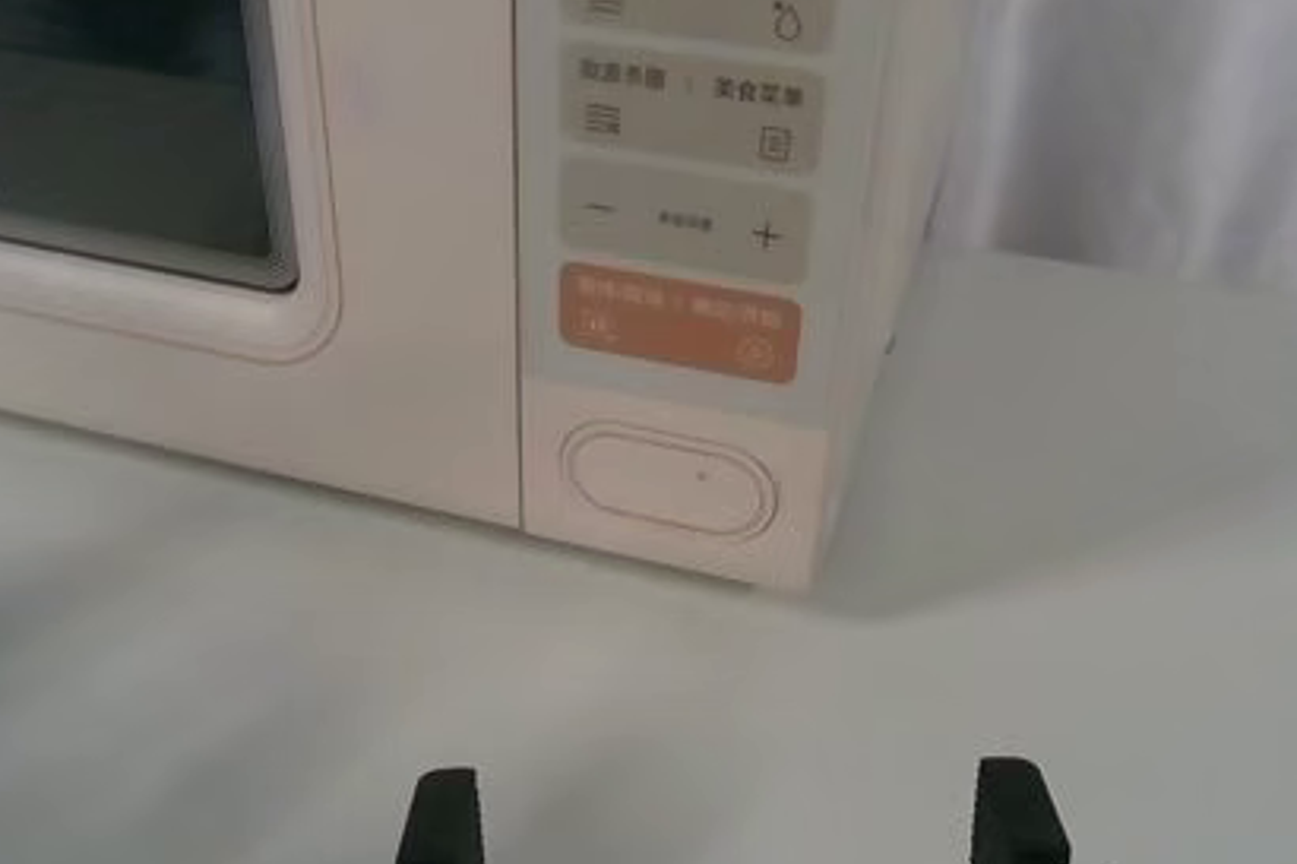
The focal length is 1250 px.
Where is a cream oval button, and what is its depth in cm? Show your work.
Pixel: (653, 476)
Edges: (566, 460), (773, 502)
Size in pixels = √((773 - 566)² + (502 - 460)²) = 211 px
True size ≈ 5.5 cm
Distance from the camera = focal length × true size / size in pixels = 1250 × 5.5 / 211 = 32.6 cm
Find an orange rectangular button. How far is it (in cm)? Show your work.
Pixel: (624, 314)
Edges: (560, 302), (799, 345)
Size in pixels = √((799 - 560)² + (345 - 302)²) = 243 px
True size ≈ 5.9 cm
Distance from the camera = focal length × true size / size in pixels = 1250 × 5.9 / 243 = 30.3 cm
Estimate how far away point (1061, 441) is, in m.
0.423
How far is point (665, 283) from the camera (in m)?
0.290
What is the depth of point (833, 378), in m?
0.293
